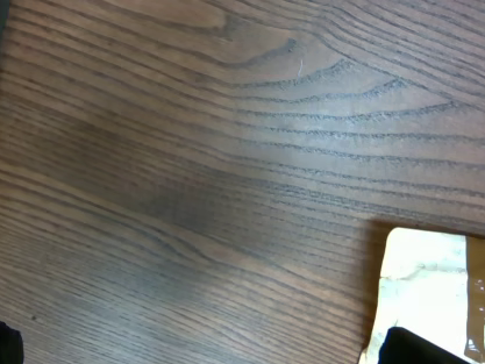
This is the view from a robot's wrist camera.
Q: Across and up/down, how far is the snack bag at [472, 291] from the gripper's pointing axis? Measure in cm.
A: Right 16.1 cm, down 6.6 cm.
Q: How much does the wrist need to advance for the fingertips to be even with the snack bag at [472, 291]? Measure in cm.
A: 10.5 cm.
